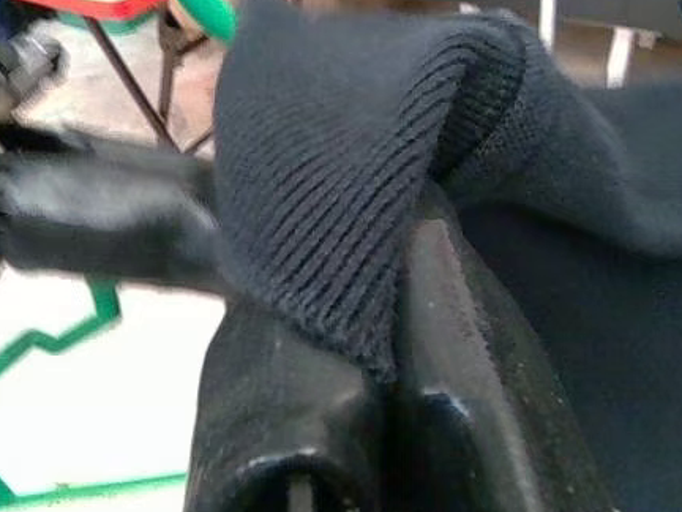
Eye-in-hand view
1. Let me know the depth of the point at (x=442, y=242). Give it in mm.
67 mm.
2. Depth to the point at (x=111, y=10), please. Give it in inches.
24.5 in.
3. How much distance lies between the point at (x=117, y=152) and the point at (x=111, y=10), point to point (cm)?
55.0 cm.
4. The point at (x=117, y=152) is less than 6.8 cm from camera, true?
No.
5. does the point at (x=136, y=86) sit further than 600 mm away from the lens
Yes.
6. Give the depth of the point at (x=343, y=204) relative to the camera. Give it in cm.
6.3 cm.
